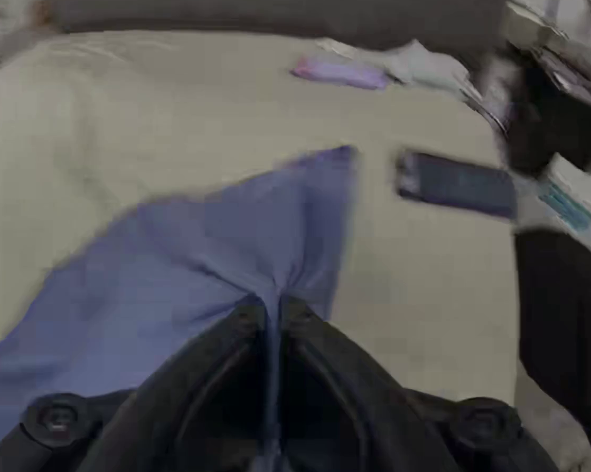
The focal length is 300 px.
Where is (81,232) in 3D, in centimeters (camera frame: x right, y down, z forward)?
(-22.6, 0.7, 26.7)

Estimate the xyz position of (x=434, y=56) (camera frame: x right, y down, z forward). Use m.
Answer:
(0.266, -0.314, 0.444)

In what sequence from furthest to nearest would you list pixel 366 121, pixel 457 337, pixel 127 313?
pixel 366 121
pixel 457 337
pixel 127 313

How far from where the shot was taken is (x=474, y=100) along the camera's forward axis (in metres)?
0.422

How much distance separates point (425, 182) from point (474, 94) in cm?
27.6

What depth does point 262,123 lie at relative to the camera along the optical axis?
37.7cm

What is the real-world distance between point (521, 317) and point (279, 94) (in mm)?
430

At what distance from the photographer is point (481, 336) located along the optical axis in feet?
0.765

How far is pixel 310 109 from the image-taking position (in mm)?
399

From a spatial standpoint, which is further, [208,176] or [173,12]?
[173,12]

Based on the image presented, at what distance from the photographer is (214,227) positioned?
25.6 cm

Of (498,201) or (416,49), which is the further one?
(416,49)

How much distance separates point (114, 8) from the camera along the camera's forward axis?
588 millimetres

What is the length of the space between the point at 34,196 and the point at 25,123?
245 mm

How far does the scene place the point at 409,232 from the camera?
28.9cm

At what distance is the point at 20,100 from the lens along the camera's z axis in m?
0.428

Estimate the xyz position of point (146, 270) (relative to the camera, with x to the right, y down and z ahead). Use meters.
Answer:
(-0.109, 0.029, 0.206)

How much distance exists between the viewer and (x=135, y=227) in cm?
22.6

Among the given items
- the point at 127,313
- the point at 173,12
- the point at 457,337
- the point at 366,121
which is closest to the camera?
the point at 127,313

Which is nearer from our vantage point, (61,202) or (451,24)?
(61,202)

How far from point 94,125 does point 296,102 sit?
0.318m

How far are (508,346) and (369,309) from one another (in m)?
0.142

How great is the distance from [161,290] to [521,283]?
12.93 inches
